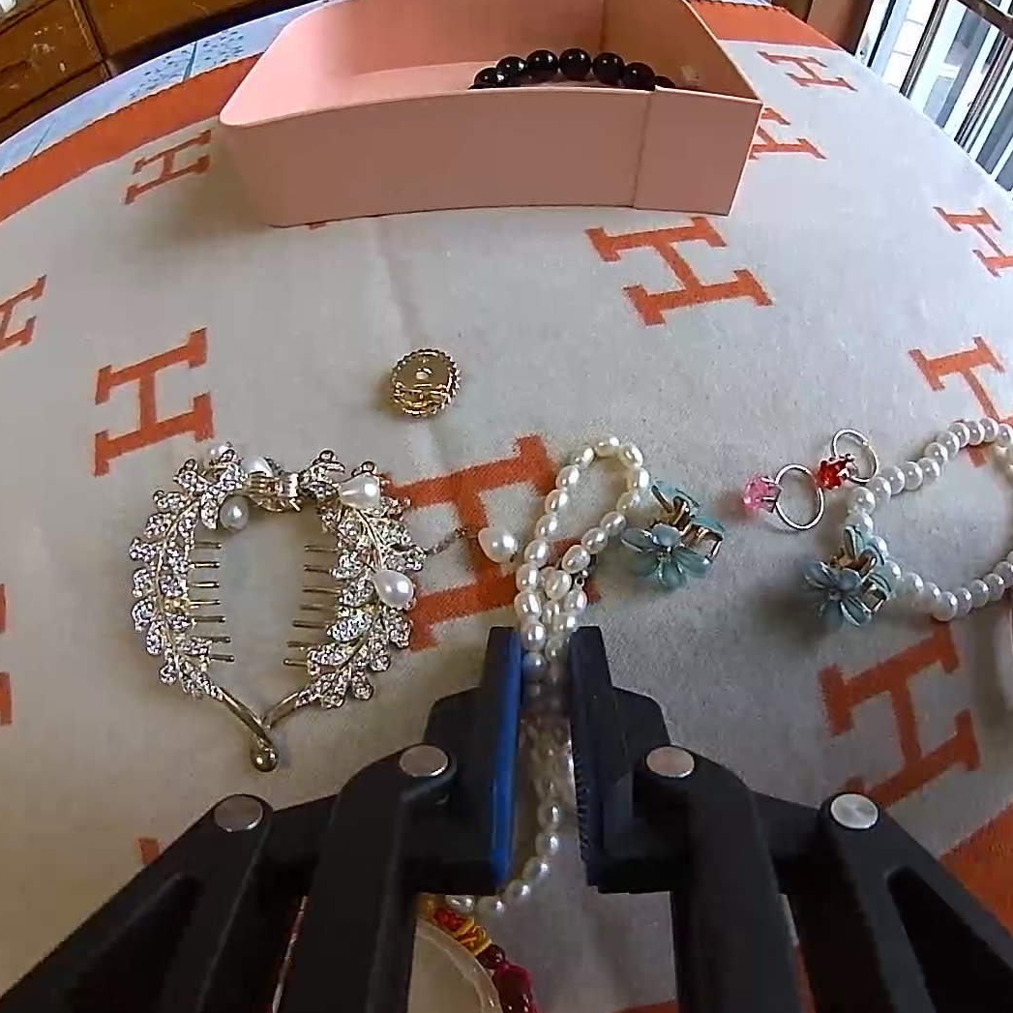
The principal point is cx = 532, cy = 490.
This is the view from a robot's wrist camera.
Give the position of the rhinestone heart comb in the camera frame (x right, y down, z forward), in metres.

(-0.065, 0.020, 0.135)

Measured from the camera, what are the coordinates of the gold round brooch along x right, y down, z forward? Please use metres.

(-0.028, -0.029, 0.152)

